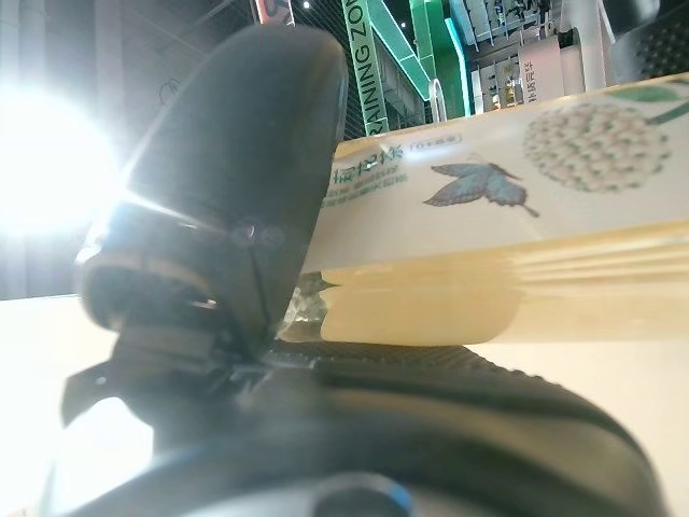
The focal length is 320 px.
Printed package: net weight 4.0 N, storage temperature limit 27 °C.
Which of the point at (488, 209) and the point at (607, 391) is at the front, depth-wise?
the point at (488, 209)
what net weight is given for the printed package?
The printed package's net weight is given as 4.0 N.
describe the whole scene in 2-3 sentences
A black gripper is close to the camera, next to a pale yellow and white package lying on a light surface. A bright light glares on the left. Behind it is an indoor space with a dark ceiling, green structures and a sign with lettering.
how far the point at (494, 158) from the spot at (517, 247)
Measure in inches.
1.0 in
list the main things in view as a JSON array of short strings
["black gripper", "printed package", "pale table surface", "bright light", "green sign with lettering"]
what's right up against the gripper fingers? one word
Package
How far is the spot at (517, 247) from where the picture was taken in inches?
2.9 in
